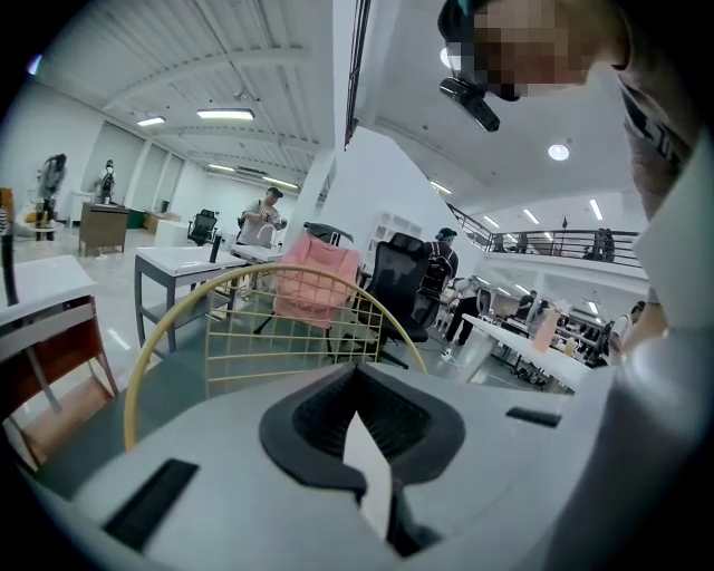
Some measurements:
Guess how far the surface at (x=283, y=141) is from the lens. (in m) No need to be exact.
About 2.58 metres.
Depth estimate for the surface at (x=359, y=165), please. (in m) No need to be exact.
Roughly 3.25 metres from the viewpoint.
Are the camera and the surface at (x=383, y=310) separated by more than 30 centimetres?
yes
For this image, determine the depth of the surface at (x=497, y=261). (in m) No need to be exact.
4.87 metres, roughly.
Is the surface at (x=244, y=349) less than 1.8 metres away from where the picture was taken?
yes
